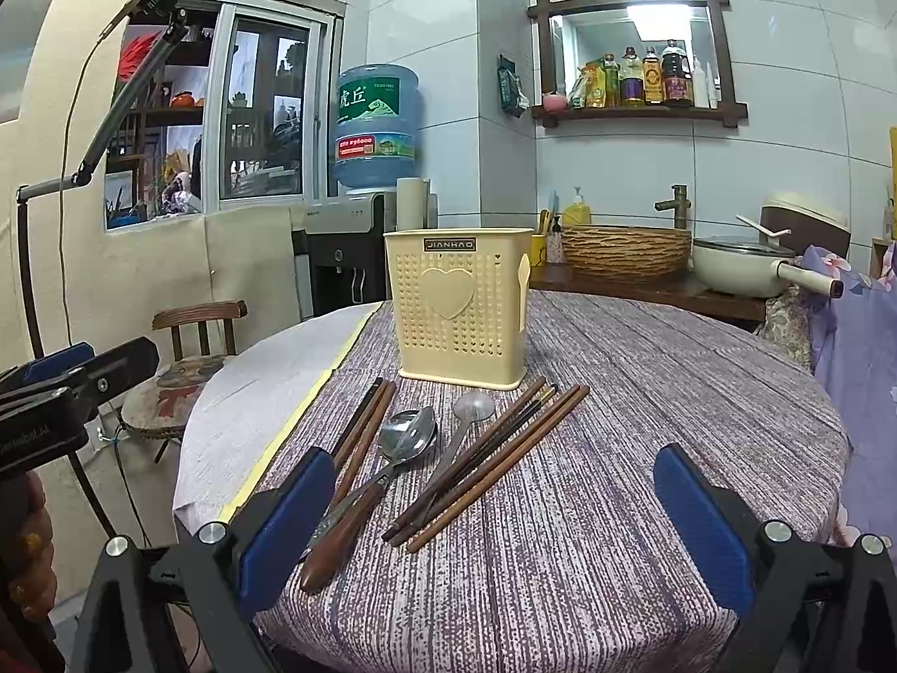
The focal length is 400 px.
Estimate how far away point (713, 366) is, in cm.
42.7
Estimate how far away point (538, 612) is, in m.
0.149
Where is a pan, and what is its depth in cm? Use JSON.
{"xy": [742, 267], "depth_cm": 75.5}
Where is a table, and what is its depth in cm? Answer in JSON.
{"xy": [620, 531], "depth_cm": 19.8}
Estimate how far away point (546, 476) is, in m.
0.255
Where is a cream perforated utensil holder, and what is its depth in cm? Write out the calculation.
Position in the image: (460, 309)
Edges: (393, 309), (526, 309)
Apparent size = 526 - 393 = 133 px
Real size ~ 13.7 cm
Distance from the camera = focal length * real size / apparent size = 400 * 13.7 / 133 = 41.2 cm
